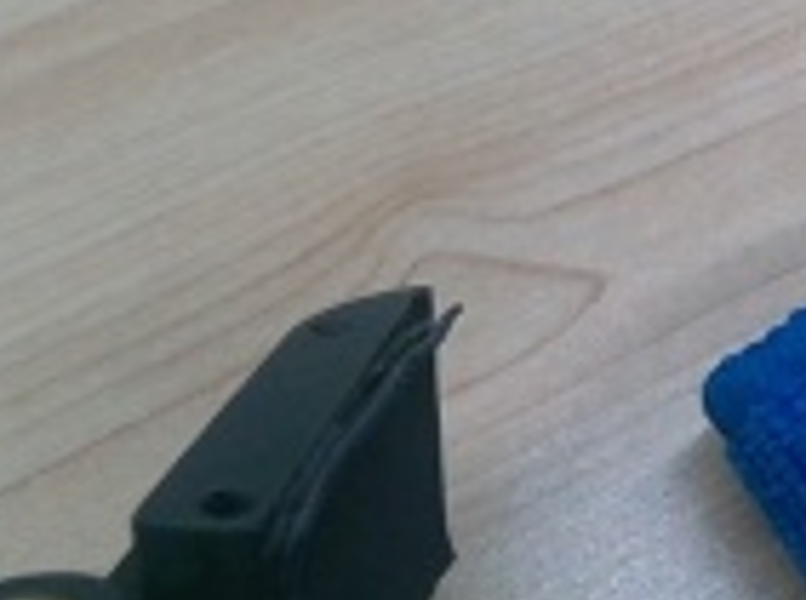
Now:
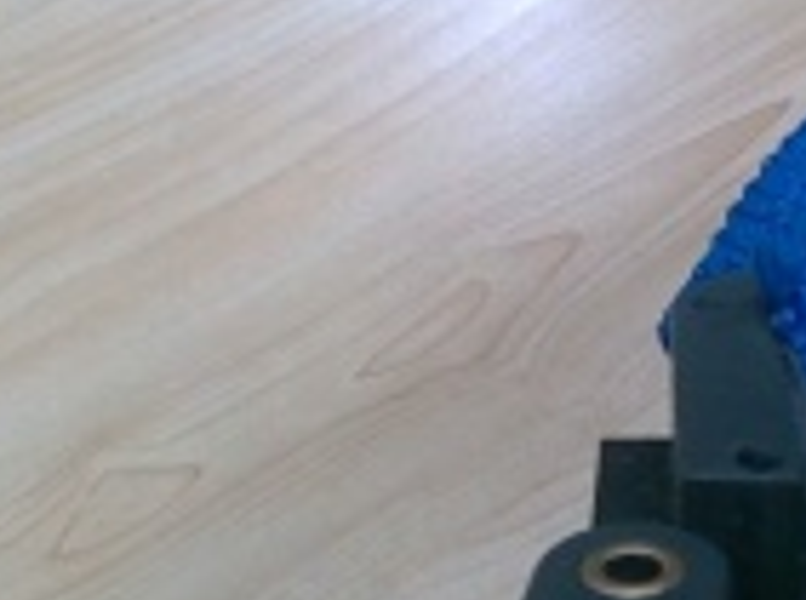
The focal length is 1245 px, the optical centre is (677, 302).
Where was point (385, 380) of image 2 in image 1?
out of view
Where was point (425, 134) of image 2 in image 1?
out of view
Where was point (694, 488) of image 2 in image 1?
on the gripper
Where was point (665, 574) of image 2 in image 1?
on the gripper
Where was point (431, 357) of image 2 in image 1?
out of view
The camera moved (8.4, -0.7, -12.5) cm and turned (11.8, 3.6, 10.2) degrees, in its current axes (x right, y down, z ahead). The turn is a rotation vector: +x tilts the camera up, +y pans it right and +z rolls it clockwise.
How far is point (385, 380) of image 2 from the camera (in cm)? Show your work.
In image 1: out of view, so can't triangulate
Depth by eye: about 27.0 cm
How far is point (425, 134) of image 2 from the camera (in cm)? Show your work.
In image 1: out of view, so can't triangulate
Depth by eye: about 31.6 cm
